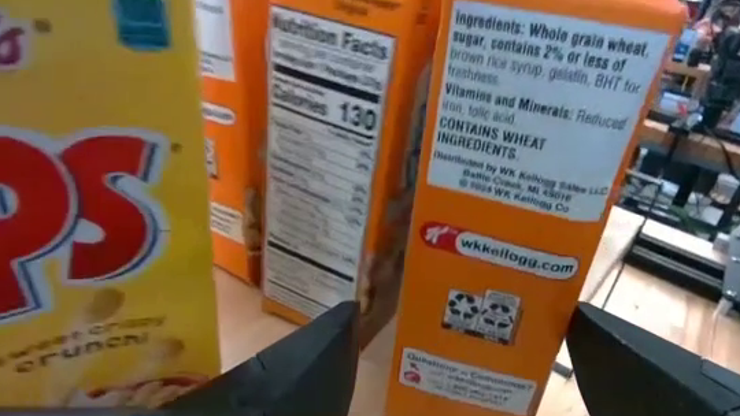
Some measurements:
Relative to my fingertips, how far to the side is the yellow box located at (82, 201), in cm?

left: 6.1

